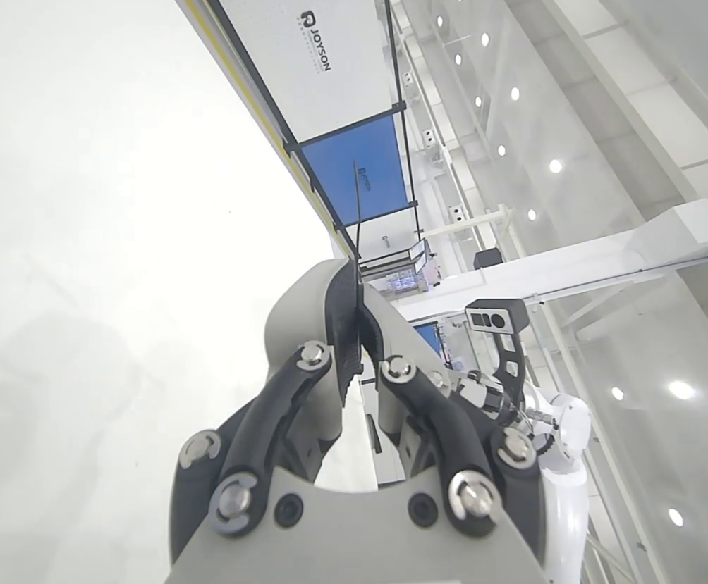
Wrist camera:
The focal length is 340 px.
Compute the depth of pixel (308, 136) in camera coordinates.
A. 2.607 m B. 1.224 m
A

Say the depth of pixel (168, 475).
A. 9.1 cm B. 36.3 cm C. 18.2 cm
C

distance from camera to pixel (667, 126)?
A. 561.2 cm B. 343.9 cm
B

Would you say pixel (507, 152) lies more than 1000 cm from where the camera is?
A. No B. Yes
A

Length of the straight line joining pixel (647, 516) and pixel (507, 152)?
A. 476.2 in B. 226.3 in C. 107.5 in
B

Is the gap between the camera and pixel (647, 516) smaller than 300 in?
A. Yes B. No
A

